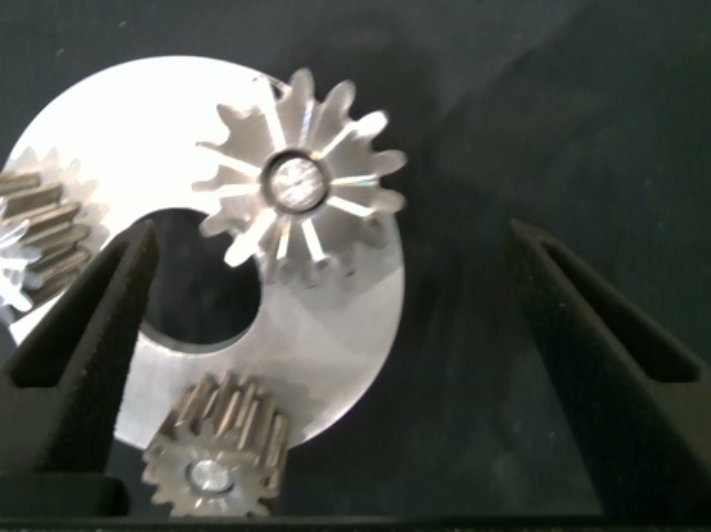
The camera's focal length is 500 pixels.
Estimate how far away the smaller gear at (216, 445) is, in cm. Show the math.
Actual size ~ 4.4 cm
Opposite edges: (151, 442), (287, 449)
Size in pixels = sqrt((287 - 151)**2 + (449 - 442)**2) = 136 px
Distance = focal length * actual size / size in pixels = 500 * 4.4 / 136 = 16.2 cm
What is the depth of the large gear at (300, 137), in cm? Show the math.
Actual size ~ 4.4 cm
Opposite edges: (296, 263), (303, 68)
Size in pixels = sqrt((303 - 296)**2 + (263 - 68)**2) = 195 px
Distance = focal length * actual size / size in pixels = 500 * 4.4 / 195 = 11.3 cm
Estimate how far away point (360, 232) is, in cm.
11.2
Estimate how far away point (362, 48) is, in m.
0.141
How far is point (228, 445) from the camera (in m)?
0.148
